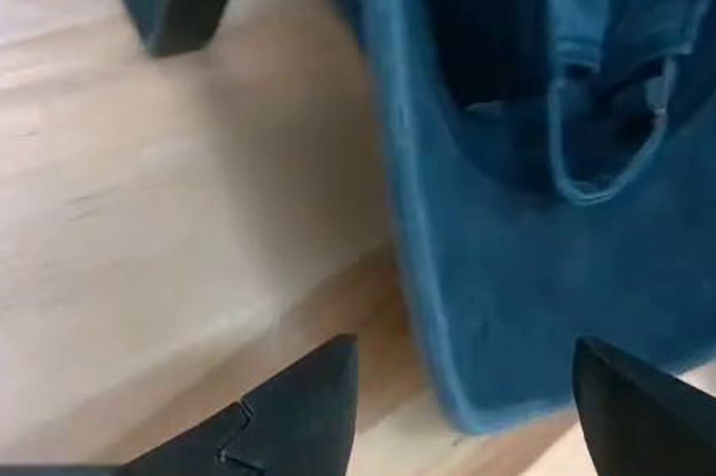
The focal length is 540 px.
Prompt: The blue hat — how far ahead of the fingertips along the approach axis?
Response: 9.7 centimeters

Prompt: In the camera's picture, would you move the gripper up or down to point at the blue hat?
Response: Up

Prompt: is the blue hat more right than the gripper fingers
Answer yes or no.
Response: Yes

